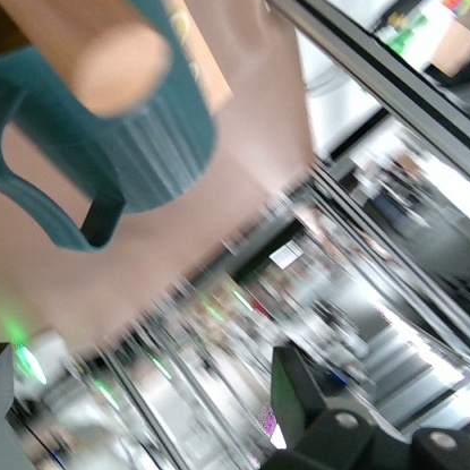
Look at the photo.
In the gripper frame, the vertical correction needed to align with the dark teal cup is 7.8 cm up.
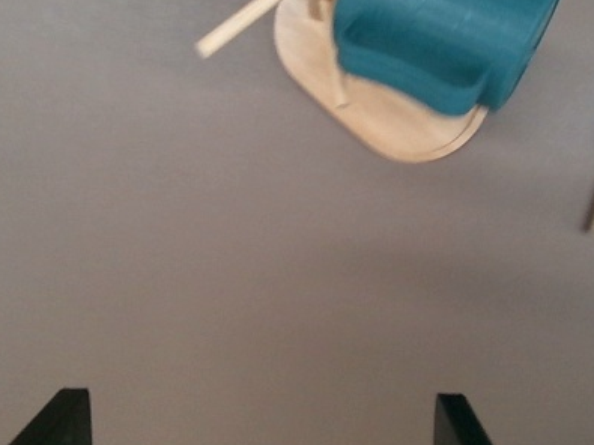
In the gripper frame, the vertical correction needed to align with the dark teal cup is 14.2 cm up.
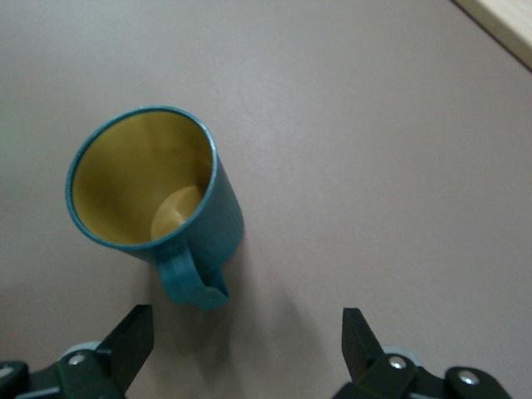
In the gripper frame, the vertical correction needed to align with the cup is 6.1 cm up.
